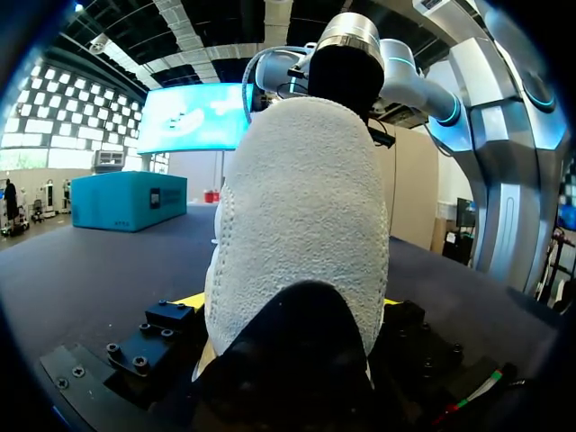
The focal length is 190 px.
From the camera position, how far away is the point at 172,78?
10.958 feet

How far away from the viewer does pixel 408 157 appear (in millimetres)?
2115

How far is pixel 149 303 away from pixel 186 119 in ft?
5.445

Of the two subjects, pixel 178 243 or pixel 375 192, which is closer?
pixel 375 192

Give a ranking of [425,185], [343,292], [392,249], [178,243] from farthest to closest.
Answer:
1. [425,185]
2. [392,249]
3. [178,243]
4. [343,292]

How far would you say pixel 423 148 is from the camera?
2065 mm

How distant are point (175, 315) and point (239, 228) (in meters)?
0.054

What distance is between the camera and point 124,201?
1.024ft

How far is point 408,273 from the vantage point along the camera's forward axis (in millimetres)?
220

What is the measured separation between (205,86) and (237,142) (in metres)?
0.645

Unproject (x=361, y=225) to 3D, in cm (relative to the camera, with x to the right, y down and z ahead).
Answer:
(2.9, 0.2, 6.9)

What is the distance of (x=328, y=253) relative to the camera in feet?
0.216

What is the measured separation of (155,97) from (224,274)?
195.1 centimetres

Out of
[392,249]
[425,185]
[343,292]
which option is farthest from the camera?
[425,185]

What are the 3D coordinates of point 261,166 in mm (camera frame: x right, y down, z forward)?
(-10, -22, 73)

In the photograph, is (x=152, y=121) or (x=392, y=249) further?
(x=152, y=121)

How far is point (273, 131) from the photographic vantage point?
75 millimetres

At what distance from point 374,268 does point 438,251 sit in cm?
297.6

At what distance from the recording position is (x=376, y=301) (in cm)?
6.6

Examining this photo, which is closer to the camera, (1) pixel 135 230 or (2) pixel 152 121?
(1) pixel 135 230

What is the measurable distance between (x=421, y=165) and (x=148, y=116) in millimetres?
3271

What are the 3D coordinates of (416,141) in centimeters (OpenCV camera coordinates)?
(182.9, -110.8, 206.0)

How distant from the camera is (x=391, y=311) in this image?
8.2 centimetres
